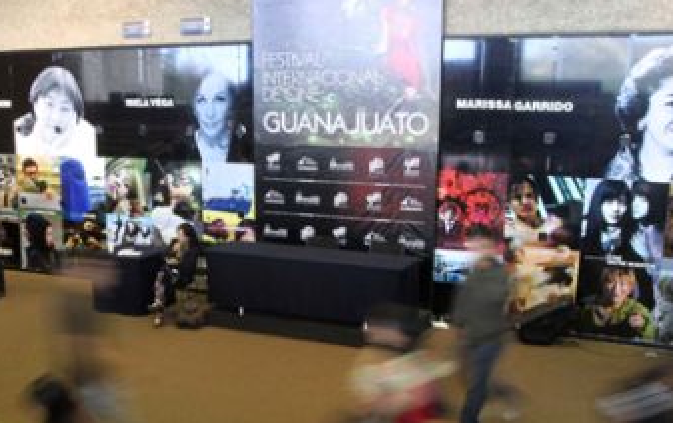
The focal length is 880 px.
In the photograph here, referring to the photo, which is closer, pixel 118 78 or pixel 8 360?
pixel 8 360

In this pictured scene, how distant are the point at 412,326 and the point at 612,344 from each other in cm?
579

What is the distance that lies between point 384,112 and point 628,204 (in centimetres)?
281

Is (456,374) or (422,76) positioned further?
(422,76)

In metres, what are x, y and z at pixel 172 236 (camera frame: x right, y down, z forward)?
(-2.28, 0.34, 12.13)

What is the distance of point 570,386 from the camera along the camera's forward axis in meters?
8.84

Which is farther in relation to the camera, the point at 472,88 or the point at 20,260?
the point at 20,260

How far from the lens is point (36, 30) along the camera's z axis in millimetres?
12547

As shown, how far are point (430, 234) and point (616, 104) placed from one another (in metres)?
2.37

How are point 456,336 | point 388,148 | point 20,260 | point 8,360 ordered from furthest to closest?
point 20,260 → point 388,148 → point 8,360 → point 456,336

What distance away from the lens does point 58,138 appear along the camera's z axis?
12721 mm

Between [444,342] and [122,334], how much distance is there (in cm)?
371

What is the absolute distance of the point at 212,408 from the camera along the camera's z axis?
790 cm

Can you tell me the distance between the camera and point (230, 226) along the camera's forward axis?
11.8 metres

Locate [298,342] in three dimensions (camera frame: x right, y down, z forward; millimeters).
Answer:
(-434, 1498, 10083)

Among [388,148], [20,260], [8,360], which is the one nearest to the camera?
[8,360]

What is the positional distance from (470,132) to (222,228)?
348cm

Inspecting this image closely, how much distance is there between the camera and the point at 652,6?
955 centimetres

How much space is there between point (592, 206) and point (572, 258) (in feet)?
1.97

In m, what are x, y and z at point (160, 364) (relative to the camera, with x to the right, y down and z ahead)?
(-1.85, 1.62, 9.13)

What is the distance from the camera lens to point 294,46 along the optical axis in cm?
1096

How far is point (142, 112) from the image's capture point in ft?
39.6

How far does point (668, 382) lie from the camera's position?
15.0ft
